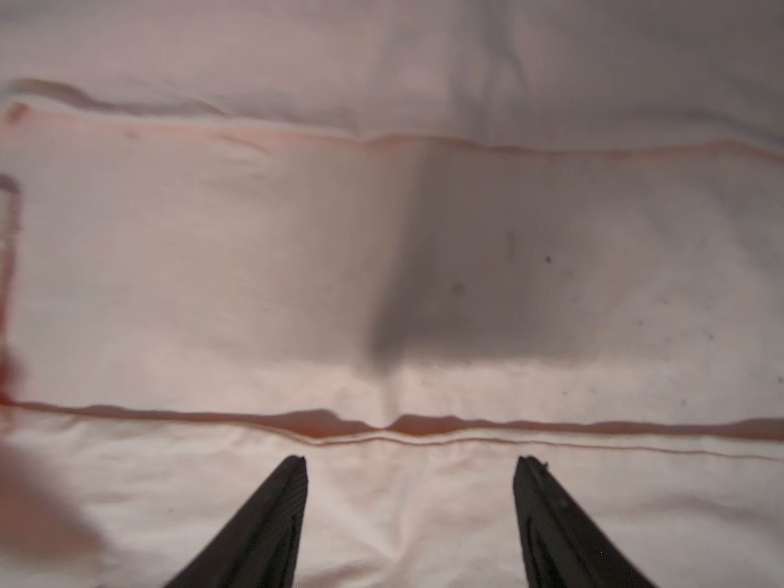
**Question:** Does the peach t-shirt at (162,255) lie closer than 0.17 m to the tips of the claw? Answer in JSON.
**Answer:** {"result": true}

